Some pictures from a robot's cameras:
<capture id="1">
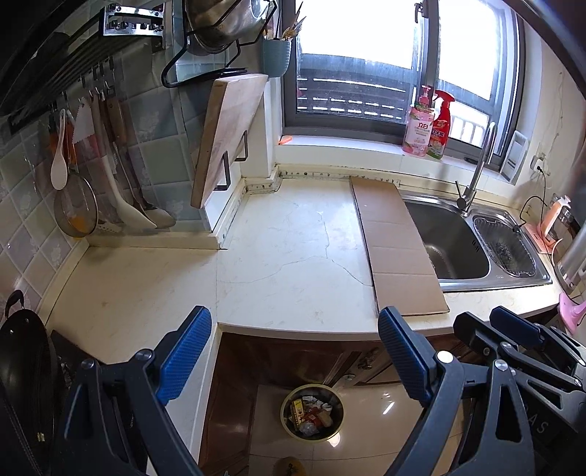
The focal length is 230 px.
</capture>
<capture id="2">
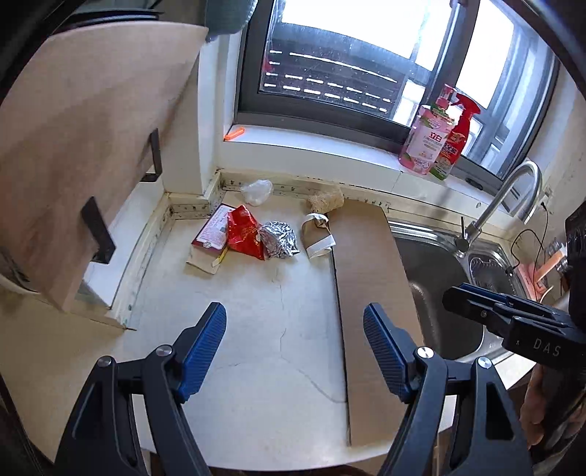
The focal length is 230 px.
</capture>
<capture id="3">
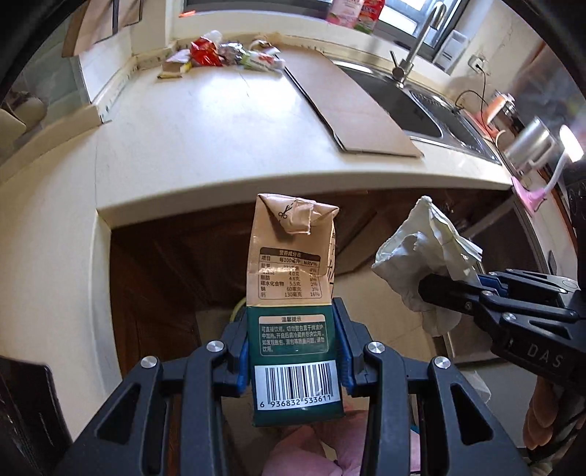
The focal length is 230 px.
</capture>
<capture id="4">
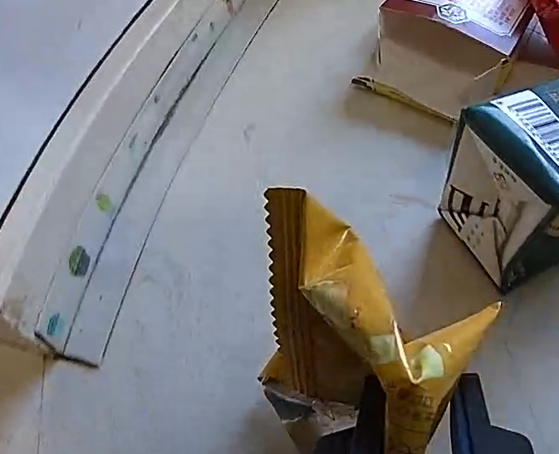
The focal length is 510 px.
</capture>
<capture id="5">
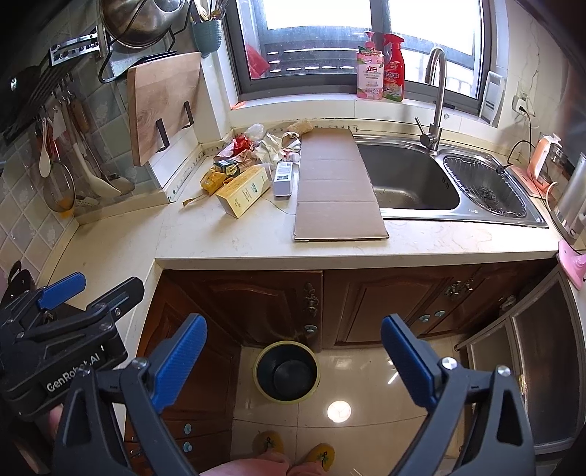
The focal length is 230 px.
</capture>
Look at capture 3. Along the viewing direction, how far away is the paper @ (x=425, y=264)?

11.4 cm.

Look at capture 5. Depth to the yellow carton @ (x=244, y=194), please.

44.4 cm.

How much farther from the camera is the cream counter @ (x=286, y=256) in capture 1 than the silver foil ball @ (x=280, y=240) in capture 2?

11.9 cm.

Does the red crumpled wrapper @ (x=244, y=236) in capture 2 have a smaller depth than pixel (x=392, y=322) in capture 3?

Yes.

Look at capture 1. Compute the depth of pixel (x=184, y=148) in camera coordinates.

34.9 cm.

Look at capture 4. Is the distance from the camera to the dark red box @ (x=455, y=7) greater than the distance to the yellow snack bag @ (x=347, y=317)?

Yes.

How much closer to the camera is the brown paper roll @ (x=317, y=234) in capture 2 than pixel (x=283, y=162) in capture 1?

31.5 cm.

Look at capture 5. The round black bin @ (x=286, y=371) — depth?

90.5 cm.

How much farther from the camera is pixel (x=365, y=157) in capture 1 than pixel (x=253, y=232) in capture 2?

32.2 cm.

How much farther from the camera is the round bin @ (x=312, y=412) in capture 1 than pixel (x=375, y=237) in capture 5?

39.8 cm.

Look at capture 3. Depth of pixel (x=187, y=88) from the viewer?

28.1 cm.

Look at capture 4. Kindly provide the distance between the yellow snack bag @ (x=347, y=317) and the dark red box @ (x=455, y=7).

15.1 cm.

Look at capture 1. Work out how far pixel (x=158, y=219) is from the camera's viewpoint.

44.9 cm.

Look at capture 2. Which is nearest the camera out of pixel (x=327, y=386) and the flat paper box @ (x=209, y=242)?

Pixel (x=327, y=386).

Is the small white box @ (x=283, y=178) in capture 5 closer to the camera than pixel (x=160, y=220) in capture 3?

No.

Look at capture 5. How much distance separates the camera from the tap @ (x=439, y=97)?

45.4 cm.

